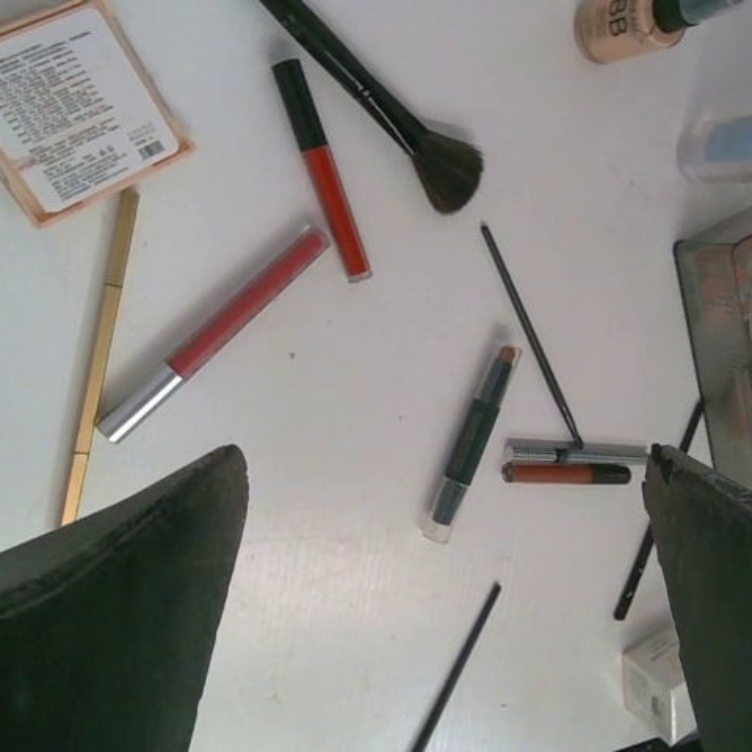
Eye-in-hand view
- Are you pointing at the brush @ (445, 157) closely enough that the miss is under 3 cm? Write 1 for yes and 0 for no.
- 0
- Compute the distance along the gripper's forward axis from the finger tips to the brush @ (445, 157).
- Around 221 mm
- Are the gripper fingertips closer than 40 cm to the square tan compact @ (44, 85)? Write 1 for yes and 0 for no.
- 1
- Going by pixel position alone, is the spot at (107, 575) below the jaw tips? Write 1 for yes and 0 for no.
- 1
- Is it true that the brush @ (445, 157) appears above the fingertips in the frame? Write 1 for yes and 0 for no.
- 1
